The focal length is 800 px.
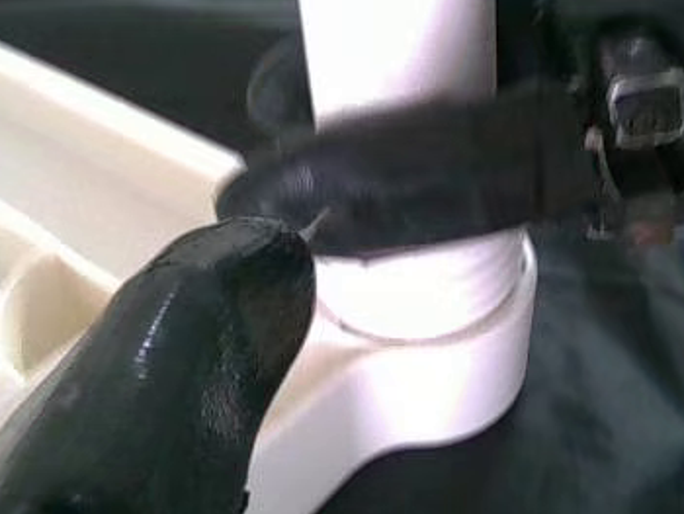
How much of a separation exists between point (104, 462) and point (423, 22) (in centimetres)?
9.2

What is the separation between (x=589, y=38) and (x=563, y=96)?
1.1cm

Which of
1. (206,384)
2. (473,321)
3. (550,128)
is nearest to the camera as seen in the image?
(206,384)

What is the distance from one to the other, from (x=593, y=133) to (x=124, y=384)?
9.5 cm

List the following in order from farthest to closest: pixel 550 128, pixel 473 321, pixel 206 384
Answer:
pixel 473 321 > pixel 550 128 > pixel 206 384

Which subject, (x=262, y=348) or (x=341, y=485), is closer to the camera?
(x=262, y=348)

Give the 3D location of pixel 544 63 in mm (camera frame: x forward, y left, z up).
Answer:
(142, -37, 36)

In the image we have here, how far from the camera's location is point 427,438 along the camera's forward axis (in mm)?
239

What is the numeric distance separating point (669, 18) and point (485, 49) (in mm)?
31

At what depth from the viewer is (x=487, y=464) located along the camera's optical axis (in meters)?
0.24

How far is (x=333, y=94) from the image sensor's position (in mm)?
142

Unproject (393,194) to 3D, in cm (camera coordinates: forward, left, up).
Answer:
(13.4, -0.9, 1.1)

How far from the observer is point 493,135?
0.431ft

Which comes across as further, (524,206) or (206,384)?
(524,206)

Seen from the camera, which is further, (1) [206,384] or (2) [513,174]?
(2) [513,174]

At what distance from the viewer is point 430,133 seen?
0.434ft

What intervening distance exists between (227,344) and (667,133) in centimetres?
8.9

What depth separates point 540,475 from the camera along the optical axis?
0.779ft

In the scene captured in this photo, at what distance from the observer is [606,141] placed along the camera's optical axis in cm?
13.3

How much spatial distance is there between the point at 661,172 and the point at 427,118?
0.04 metres

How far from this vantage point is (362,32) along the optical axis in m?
0.13

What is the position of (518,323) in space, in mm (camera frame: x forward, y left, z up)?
(214, -48, -18)

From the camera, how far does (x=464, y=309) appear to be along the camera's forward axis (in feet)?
0.62
